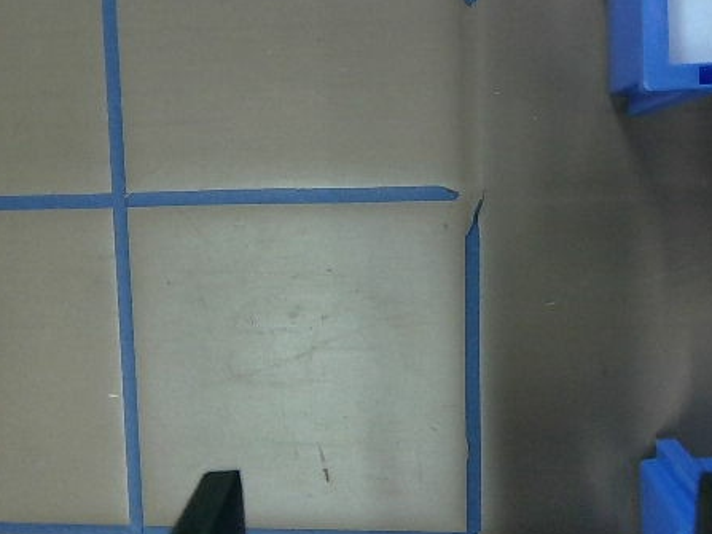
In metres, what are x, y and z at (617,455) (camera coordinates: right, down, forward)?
(0.173, 0.125, 0.483)

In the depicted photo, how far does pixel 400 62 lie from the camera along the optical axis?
1.550ft

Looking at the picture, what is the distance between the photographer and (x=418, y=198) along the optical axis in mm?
481

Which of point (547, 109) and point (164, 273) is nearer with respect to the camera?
point (547, 109)

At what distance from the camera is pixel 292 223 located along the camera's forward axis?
1.622 feet

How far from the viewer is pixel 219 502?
0.428 ft

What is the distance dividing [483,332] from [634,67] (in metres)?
0.190

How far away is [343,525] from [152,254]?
22.8 centimetres

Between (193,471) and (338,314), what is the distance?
0.152 m

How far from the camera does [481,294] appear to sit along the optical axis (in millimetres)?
483

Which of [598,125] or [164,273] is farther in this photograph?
[164,273]

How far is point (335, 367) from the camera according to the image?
1.648 feet

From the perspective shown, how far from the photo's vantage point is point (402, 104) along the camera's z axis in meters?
0.475

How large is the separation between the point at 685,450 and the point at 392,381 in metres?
0.198

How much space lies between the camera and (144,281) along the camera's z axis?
0.513 metres

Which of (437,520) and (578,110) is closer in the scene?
(578,110)

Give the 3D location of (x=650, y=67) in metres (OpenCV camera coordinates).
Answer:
(0.135, -0.091, 0.328)

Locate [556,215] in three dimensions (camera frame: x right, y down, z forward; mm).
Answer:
(130, -33, 470)

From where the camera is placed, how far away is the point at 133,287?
0.515 meters

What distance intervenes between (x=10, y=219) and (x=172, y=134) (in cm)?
13.0

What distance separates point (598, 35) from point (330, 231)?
212 mm
